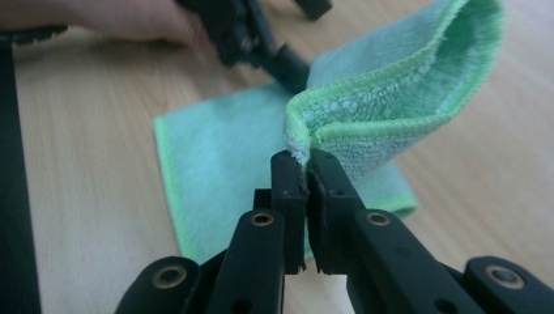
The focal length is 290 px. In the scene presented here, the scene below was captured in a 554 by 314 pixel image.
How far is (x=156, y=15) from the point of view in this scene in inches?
8.11

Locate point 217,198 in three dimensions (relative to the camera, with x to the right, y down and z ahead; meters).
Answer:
(-0.036, 0.025, 0.173)

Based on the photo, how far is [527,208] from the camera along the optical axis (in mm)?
165

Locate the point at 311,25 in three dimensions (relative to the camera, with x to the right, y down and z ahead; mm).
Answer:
(31, -117, 254)

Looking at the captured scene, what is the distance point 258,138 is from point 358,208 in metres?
0.13

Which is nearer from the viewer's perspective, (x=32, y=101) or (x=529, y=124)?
(x=529, y=124)

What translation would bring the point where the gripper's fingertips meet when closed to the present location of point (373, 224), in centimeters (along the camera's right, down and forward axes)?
(1.4, 1.0, -4.5)

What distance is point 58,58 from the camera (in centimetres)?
23.9

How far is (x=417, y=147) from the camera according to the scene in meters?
0.19

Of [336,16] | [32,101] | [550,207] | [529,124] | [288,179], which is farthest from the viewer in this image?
[336,16]

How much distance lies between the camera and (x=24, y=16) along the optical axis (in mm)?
218

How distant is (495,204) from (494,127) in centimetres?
5.9

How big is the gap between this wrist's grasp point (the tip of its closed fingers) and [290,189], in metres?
0.03

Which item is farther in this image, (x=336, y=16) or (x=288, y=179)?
(x=336, y=16)

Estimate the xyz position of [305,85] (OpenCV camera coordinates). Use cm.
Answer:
(2.0, -4.9, 19.8)

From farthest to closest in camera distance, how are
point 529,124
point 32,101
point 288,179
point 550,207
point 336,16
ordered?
point 336,16 → point 32,101 → point 529,124 → point 550,207 → point 288,179

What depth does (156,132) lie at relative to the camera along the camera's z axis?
0.20 metres

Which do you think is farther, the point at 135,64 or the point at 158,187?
the point at 135,64

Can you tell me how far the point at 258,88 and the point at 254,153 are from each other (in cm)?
5.8

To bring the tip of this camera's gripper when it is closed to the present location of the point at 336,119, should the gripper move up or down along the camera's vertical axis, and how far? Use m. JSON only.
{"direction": "up", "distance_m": 0.023}

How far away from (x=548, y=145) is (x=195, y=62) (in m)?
0.26

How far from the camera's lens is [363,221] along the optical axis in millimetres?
69

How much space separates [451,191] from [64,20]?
0.30 metres

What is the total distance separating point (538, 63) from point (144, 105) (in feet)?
1.01

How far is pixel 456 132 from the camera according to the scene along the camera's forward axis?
7.57 inches

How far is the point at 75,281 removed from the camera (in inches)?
5.92

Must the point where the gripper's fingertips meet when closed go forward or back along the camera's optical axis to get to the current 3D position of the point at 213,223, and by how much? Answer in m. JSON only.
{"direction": "forward", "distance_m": 0.053}
